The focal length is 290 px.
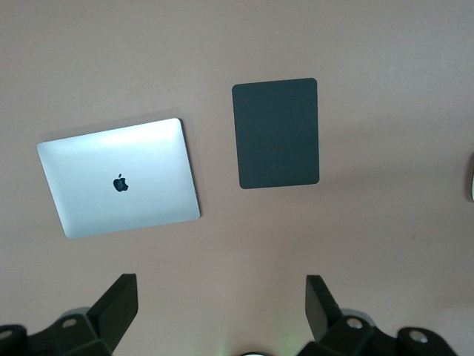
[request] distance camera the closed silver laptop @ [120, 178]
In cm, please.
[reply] 59.4
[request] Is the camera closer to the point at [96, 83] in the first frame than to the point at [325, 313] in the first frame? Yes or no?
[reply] no
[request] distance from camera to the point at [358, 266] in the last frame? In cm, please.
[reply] 63.4
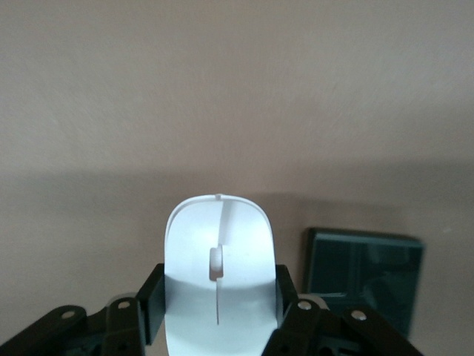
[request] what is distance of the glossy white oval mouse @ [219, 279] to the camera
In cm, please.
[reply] 13.5
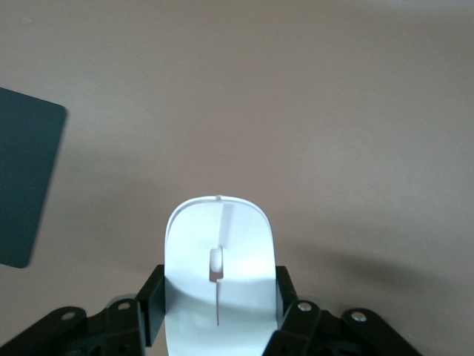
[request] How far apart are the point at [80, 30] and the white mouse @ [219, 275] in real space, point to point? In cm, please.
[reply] 35.6
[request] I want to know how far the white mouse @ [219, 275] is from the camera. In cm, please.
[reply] 13.3
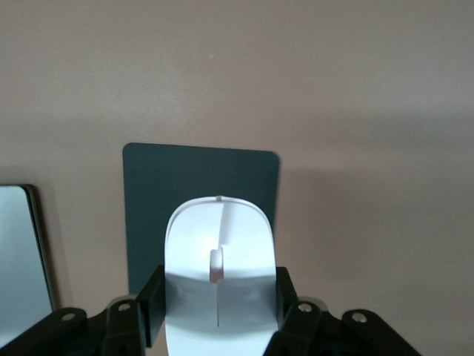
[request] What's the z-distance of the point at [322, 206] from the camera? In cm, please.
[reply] 29.0
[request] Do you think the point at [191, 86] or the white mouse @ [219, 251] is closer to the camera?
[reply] white mouse @ [219, 251]
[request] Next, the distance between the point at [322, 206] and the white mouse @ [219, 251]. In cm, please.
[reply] 18.3
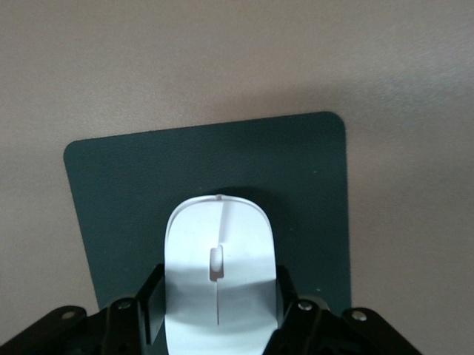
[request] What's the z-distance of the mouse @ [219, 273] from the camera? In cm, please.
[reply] 13.5
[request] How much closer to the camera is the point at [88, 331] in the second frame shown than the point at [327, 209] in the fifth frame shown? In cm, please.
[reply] 6.2
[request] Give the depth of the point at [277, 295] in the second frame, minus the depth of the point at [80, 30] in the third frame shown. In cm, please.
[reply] -20.5
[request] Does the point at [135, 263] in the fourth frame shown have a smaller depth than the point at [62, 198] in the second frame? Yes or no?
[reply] no
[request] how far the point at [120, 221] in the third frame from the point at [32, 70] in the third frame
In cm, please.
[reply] 21.0
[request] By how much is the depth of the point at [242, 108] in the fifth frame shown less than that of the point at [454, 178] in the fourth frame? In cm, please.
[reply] 11.2
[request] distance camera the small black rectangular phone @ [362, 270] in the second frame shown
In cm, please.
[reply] 18.3
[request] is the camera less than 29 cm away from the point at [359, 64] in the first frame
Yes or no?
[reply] no
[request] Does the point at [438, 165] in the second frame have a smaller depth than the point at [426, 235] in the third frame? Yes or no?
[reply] yes
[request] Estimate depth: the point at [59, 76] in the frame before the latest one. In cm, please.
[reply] 28.8
